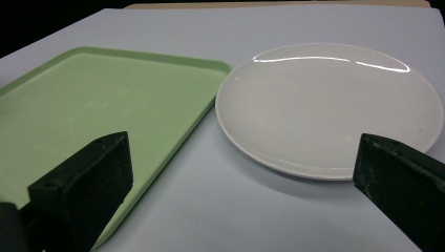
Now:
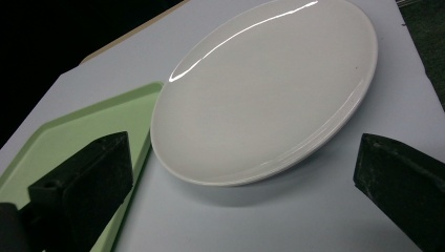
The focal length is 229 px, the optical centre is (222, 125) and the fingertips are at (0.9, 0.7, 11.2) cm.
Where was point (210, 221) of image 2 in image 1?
[255, 194]
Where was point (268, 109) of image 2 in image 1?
[327, 128]
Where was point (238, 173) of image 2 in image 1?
[288, 162]
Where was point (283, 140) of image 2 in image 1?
[337, 157]
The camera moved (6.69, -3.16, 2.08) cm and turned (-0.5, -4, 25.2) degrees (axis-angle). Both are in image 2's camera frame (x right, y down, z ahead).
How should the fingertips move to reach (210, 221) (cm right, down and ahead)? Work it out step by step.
In image 1: (255, 194)
Lens distortion: small
Without the rotation = (255, 194) rotated by (0.5, 4, -25.2) degrees = (297, 169)
Disparity in x = 297 - 210 = 87 px
Pixels from centre = 297 - 222 = 75 px
Depth = (focal length * move right - pixels from centre * move ahead) / disparity = (229 * 6.69 - 75 * 2.08) / 87 = (1532.01 - 156) / 87 = 1376.01 / 87 = 15.8 cm
Right of the camera = (x - centre x) * depth / focal length = (210 - 222) * 15.8 / 229 = -0.8 cm
Down from the camera = (y - centre y) * depth / focal length = (221 - 125) * 15.8 / 229 = 6.6 cm
Offset = (right, down, depth) - fingertips = (-0.8, 6.6, 15.8) - (0.9, 0.7, 11.2) = (-1.7, 5.9, 4.6) cm
Between the fingers? no
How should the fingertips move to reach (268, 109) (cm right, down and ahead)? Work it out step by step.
In image 1: (327, 128)
Lens distortion: small
Without the rotation = (327, 128) rotated by (0.5, 4, -25.2) degrees = (337, 76)
Disparity in x = 337 - 268 = 69 px
Pixels from centre = 337 - 222 = 115 px
Depth = (focal length * move right - pixels from centre * move ahead) / disparity = (229 * 6.69 - 115 * 2.08) / 69 = (1532.01 - 239.2) / 69 = 1292.81 / 69 = 18.7 cm
Right of the camera = (x - centre x) * depth / focal length = (268 - 222) * 18.7 / 229 = 3.8 cm
Down from the camera = (y - centre y) * depth / focal length = (109 - 125) * 18.7 / 229 = -1.3 cm
Offset = (right, down, depth) - fingertips = (3.8, -1.3, 18.7) - (0.9, 0.7, 11.2) = (2.9, -2.0, 7.5) cm
Between the fingers? no
